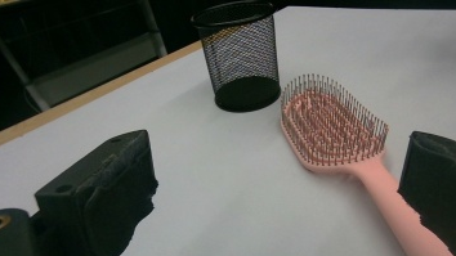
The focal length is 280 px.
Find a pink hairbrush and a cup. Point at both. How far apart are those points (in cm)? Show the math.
Pink hairbrush: pixel (335, 133), depth ~ 25.3 cm
Cup: pixel (233, 25), depth ~ 26.3 cm
Difference in the image plane ~ 13.9 cm
Depth difference = 26.3 - 25.3 = 1.0 cm
Total distance = sqrt(difference in the image plane**2 + depth difference**2) = sqrt(13.9**2 + 1.0**2) = 13.9 cm
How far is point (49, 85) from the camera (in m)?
1.434
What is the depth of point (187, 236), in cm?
20.2
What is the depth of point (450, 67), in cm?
34.9
